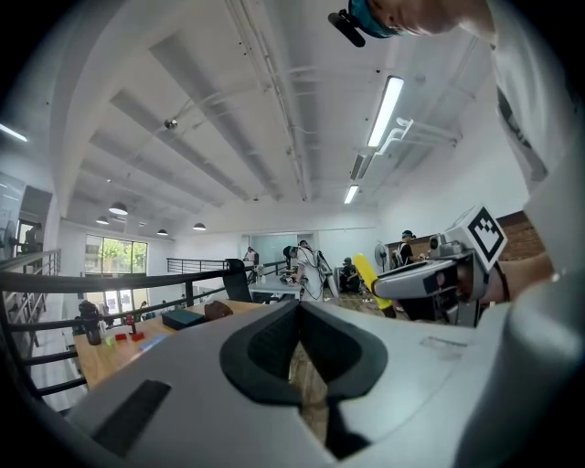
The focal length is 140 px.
[request] So how far is point (294,148) from point (293,252)?
[A] 2.2 m
[B] 1.4 m
[reply] A
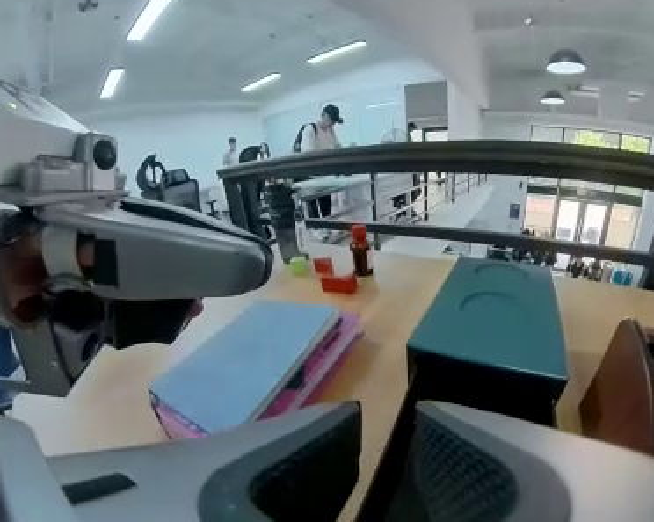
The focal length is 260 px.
[request] So how far is point (579,347) from point (577,78)?
[A] 6.8 m
[B] 24.1 m
[C] 15.8 m
[D] 10.4 m
[reply] A
